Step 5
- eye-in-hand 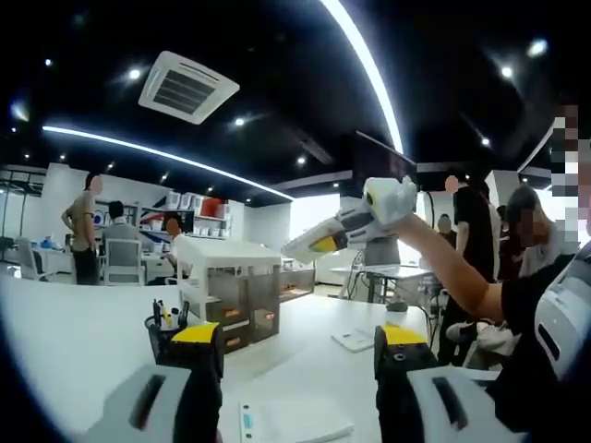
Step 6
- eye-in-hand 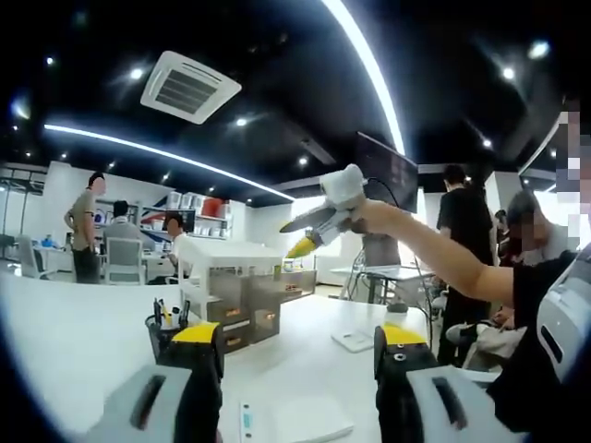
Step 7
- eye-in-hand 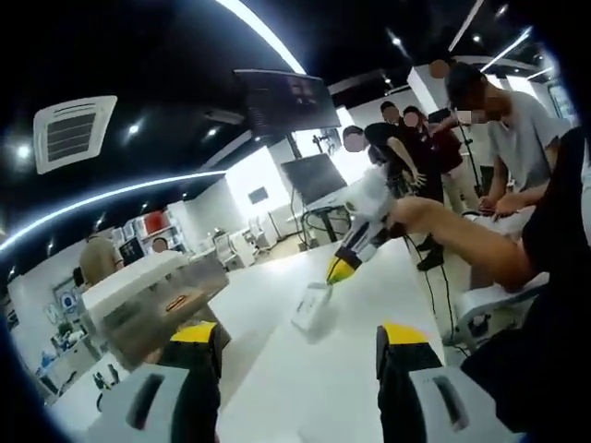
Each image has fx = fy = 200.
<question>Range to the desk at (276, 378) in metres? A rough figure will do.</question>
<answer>0.2</answer>
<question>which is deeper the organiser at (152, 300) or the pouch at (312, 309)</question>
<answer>pouch</answer>
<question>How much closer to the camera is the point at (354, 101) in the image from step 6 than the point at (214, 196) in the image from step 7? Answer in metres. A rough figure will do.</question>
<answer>3.2</answer>
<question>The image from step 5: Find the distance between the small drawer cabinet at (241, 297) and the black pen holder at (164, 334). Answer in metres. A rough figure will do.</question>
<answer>0.2</answer>
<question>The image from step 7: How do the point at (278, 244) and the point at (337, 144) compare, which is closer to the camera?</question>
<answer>point at (337, 144)</answer>
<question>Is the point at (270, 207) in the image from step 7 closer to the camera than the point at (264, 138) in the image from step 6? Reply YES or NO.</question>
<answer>NO.</answer>
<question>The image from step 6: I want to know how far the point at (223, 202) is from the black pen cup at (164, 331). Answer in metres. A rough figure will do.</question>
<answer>5.7</answer>
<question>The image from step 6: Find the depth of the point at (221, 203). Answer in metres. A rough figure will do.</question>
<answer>5.4</answer>
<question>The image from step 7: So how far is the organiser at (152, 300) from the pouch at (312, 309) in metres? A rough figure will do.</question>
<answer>0.3</answer>
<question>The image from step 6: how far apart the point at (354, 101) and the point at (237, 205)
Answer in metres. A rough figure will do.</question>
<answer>4.7</answer>
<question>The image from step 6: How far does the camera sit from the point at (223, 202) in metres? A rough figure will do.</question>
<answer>5.5</answer>
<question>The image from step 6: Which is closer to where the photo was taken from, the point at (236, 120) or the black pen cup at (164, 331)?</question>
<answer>black pen cup at (164, 331)</answer>
